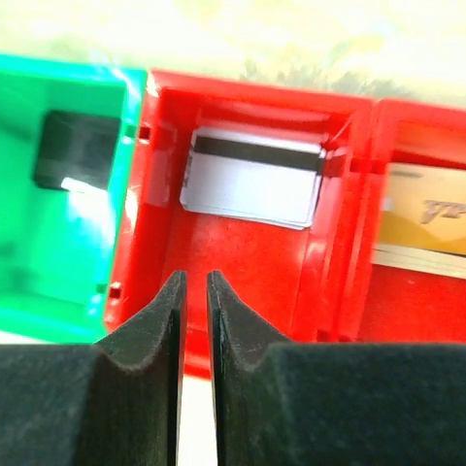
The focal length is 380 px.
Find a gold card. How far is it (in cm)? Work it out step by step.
Pixel: (447, 211)
Edge pixels: (439, 251), (448, 169)
Span in pixels = sqrt((448 - 439)^2 + (251 - 169)^2) = 82 px
Real span ≈ 5.4 cm
Depth = focal length * real span / span in pixels = 380 * 5.4 / 82 = 25.0 cm
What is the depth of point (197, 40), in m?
0.28
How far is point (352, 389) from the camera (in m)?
0.03
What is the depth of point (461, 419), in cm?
3.0
